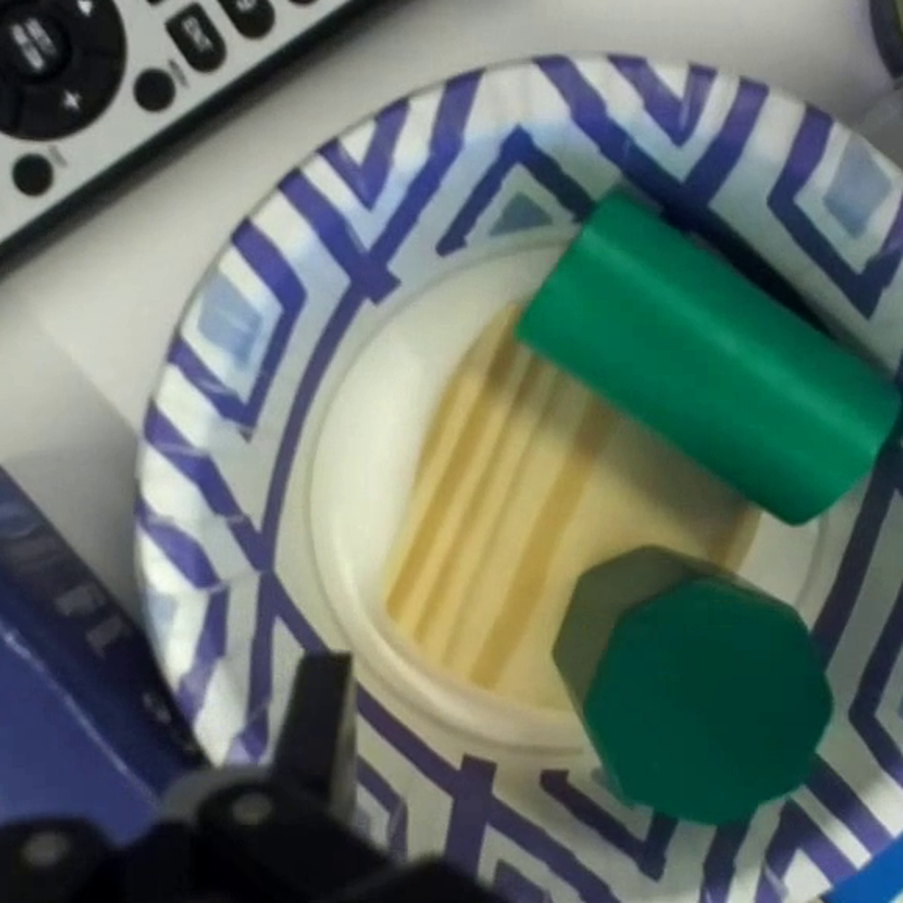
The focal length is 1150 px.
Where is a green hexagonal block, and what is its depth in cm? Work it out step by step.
Location: (686, 658)
Opposite edges: (588, 730), (805, 629)
Span in pixels = √((805 - 588)² + (730 - 629)²) = 239 px
Real span ≈ 3.7 cm
Depth = focal length × real span / span in pixels = 1150 × 3.7 / 239 = 17.8 cm
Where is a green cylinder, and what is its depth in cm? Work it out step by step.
Location: (652, 322)
Opposite edges: (562, 258), (867, 474)
Span in pixels = √((867 - 562)² + (474 - 258)²) = 374 px
Real span ≈ 6.2 cm
Depth = focal length × real span / span in pixels = 1150 × 6.2 / 374 = 19.1 cm
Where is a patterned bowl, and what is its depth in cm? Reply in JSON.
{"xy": [456, 185], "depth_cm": 19.0}
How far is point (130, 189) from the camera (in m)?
0.205
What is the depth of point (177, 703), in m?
0.189
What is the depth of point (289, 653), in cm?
20.3
